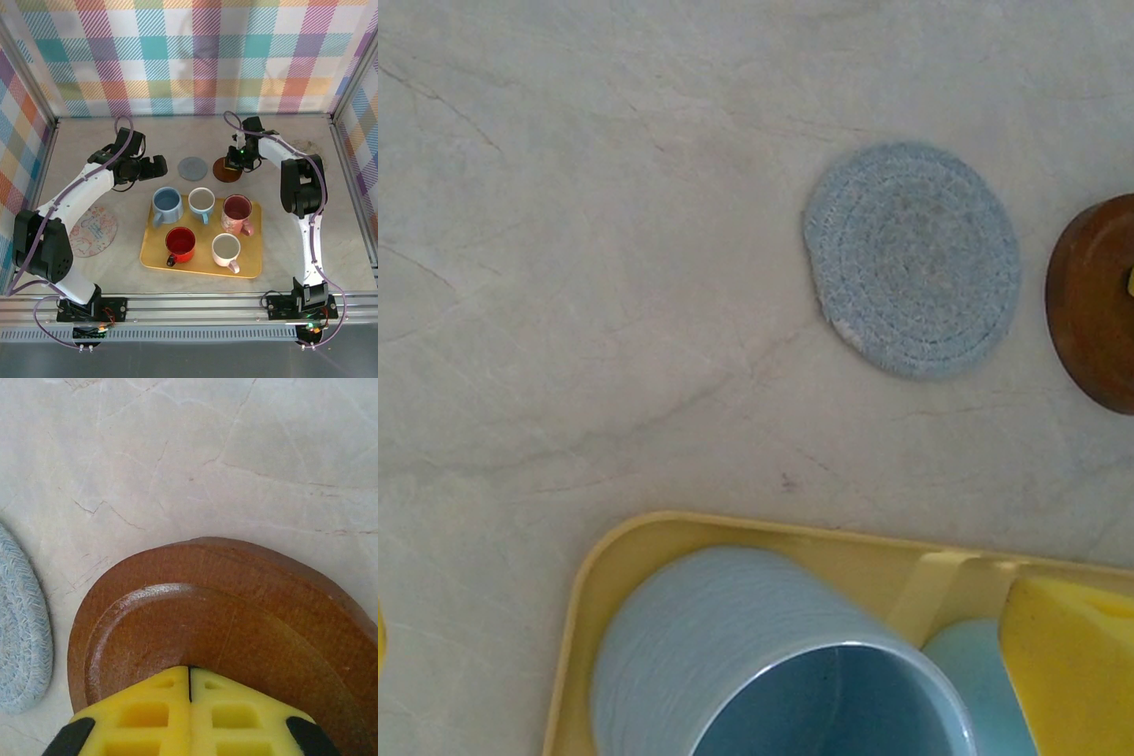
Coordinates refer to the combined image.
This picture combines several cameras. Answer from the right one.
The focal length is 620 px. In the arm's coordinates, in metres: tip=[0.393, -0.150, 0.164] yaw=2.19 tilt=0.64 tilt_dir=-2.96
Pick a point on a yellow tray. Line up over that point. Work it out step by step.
Yellow tray: pixel (663, 544)
Spot straight below the gripper: (571, 518)
Offset right in the picture ≈ 0.034 m
Offset up in the picture ≈ -0.009 m
Picture right, in the arm's axes = (cos(yaw), sin(yaw)) = (cos(2.19), sin(2.19)) = (-0.580, 0.814)
Picture up, in the arm's axes = (-sin(yaw), cos(yaw)) = (-0.814, -0.580)
Move = offset right × picture right + offset up × picture up = 0.034 × (-0.580, 0.814) + (-0.009) × (-0.814, -0.580) = (-0.012, 0.033) m
Target = tip + move = (0.393, -0.150) + (-0.012, 0.033) = (0.381, -0.117) m
Distance to move = √((-0.012)² + 0.033²) = 0.035 m
Lined up before moving (within 0.02 m)? 0.035 ≥ 0.02, so no
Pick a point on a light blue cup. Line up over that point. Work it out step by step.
Light blue cup: pixel (774, 661)
Spot straight below the gripper: (571, 518)
Offset right in the picture ≈ 0.039 m
Offset up in the picture ≈ -0.028 m
Picture right, in the arm's axes = (cos(yaw), sin(yaw)) = (cos(2.19), sin(2.19)) = (-0.580, 0.814)
Picture up, in the arm's axes = (-sin(yaw), cos(yaw)) = (-0.814, -0.580)
Move = offset right × picture right + offset up × picture up = 0.039 × (-0.580, 0.814) + (-0.028) × (-0.814, -0.580) = (0.000, 0.048) m
Target = tip + move = (0.393, -0.150) + (0.000, 0.048) = (0.393, -0.102) m
Distance to move = √(0.000² + 0.048²) = 0.048 m
Lined up before moving (within 0.02 m)? 0.048 ≥ 0.02, so no
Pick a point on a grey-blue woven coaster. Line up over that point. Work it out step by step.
Grey-blue woven coaster: pixel (912, 257)
Spot straight below the gripper: (571, 518)
Offset right in the picture ≈ 0.143 m
Offset up in the picture ≈ 0.108 m
Picture right, in the arm's axes = (cos(yaw), sin(yaw)) = (cos(2.19), sin(2.19)) = (-0.580, 0.814)
Picture up, in the arm's axes = (-sin(yaw), cos(yaw)) = (-0.814, -0.580)
Move = offset right × picture right + offset up × picture up = 0.143 × (-0.580, 0.814) + 0.108 × (-0.814, -0.580) = (-0.171, 0.054) m
Target = tip + move = (0.393, -0.150) + (-0.171, 0.054) = (0.222, -0.096) m
Distance to move = √((-0.171)² + 0.054²) = 0.179 m
Lined up before moving (within 0.02 m)? 0.179 ≥ 0.02, so no
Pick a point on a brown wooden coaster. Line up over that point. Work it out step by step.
Brown wooden coaster: pixel (1112, 323)
Spot straight below the gripper: (571, 518)
Offset right in the picture ≈ 0.252 m
Offset up in the picture ≈ 0.085 m
Picture right, in the arm's axes = (cos(yaw), sin(yaw)) = (cos(2.19), sin(2.19)) = (-0.580, 0.814)
Picture up, in the arm's axes = (-sin(yaw), cos(yaw)) = (-0.814, -0.580)
Move = offset right × picture right + offset up × picture up = 0.252 × (-0.580, 0.814) + 0.085 × (-0.814, -0.580) = (-0.215, 0.156) m
Target = tip + move = (0.393, -0.150) + (-0.215, 0.156) = (0.178, 0.006) m
Distance to move = √((-0.215)² + 0.156²) = 0.266 m
Lined up before moving (within 0.02 m)? 0.266 ≥ 0.02, so no
